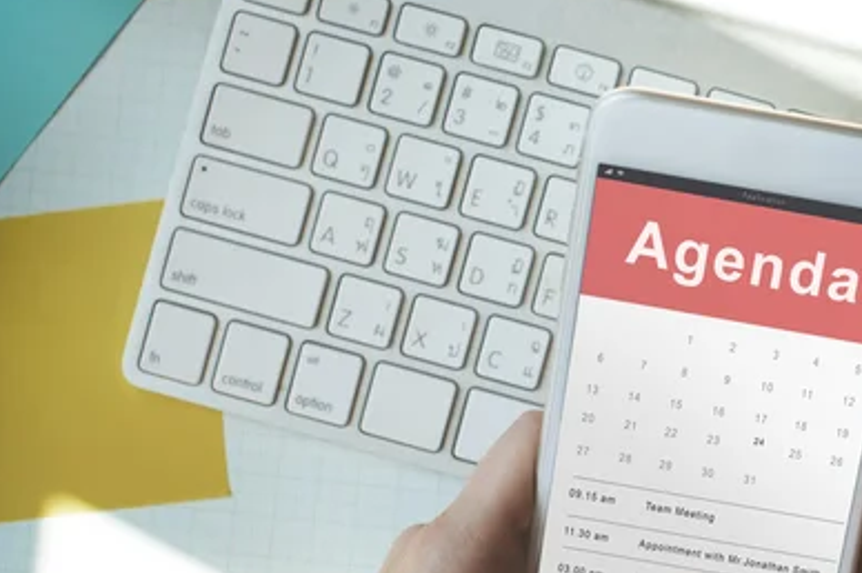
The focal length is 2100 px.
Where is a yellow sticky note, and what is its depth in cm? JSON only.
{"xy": [41, 372], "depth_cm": 53.6}
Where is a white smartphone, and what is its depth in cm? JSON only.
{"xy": [720, 387], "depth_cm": 47.8}
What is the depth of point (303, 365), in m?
0.520
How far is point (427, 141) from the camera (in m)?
0.518
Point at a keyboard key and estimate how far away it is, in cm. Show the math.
Position in the image: (245, 278)
Opposite edges: (167, 256), (323, 300)
Size in pixels = √((323 - 167)² + (300 - 256)²) = 162 px
Actual size ≈ 4.0 cm
Depth = focal length × actual size / size in pixels = 2100 × 4.0 / 162 = 51.9 cm
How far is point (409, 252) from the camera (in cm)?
51.8
